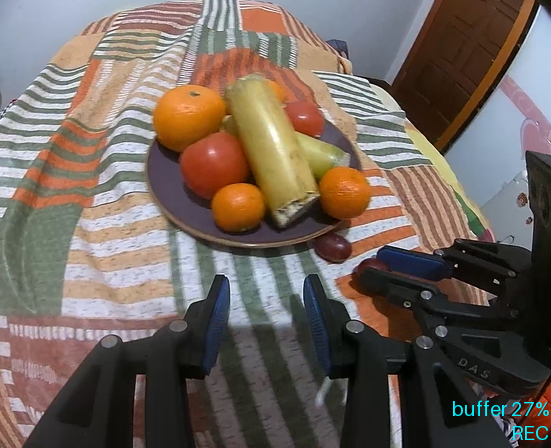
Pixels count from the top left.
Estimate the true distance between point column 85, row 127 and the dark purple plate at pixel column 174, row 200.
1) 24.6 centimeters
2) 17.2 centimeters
2
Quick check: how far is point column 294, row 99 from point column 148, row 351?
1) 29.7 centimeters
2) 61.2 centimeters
1
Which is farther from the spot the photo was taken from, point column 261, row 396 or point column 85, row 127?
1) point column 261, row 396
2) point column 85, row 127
2
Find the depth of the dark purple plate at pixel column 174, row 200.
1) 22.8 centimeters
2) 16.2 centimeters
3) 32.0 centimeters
2
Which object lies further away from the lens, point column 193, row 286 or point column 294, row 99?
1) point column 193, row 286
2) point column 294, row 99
2
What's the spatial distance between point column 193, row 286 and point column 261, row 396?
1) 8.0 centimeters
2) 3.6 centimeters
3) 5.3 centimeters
1
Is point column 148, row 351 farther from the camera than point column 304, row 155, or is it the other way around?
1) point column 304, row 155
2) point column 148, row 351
1
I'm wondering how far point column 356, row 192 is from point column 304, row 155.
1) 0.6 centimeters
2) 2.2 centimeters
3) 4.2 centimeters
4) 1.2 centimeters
3
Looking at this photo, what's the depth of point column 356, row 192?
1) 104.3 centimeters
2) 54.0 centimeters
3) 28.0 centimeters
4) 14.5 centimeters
4
